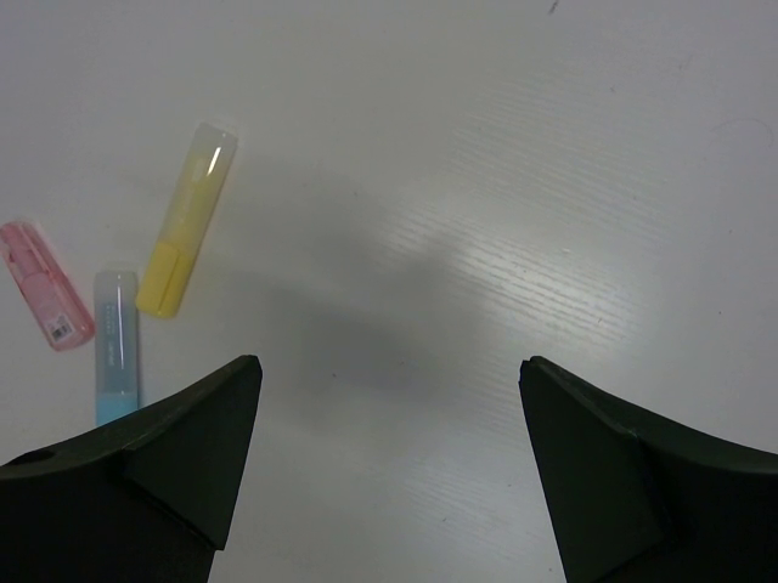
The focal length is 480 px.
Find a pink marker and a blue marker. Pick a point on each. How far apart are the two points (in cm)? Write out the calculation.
Pink marker: at (57, 309), depth ≈ 28.5 cm
Blue marker: at (117, 395), depth ≈ 28.3 cm
Gap in the image plane ≈ 6.4 cm
Depth gap = 28.5 - 28.3 = 0.2 cm
Distance = √(gap in the image plane² + depth gap²) = √(6.4² + 0.2²) = 6.4 cm
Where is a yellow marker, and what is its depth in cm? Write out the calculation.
Location: (212, 151)
Edges: (153, 313), (219, 129)
Apparent size = √((219 - 153)² + (313 - 129)²) = 195 px
True size ≈ 11.4 cm
Depth = focal length × true size / apparent size = 480 × 11.4 / 195 = 28.1 cm
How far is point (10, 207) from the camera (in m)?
0.29
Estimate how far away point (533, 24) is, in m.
0.26
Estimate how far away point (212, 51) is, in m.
0.28
